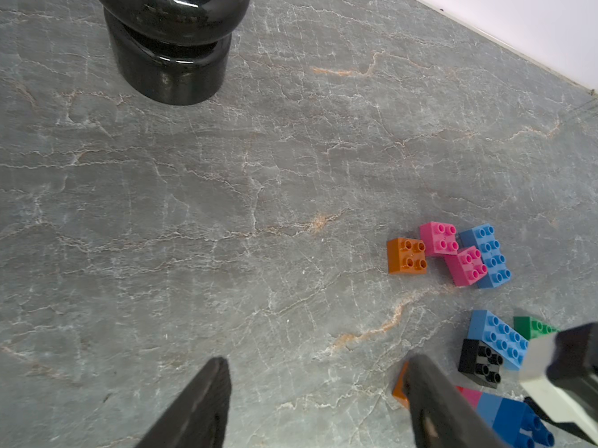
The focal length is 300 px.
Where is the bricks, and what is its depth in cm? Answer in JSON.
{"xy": [466, 267], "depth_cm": 32.3}
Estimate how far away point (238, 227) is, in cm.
25.6
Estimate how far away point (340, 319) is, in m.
0.27
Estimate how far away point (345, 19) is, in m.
0.39
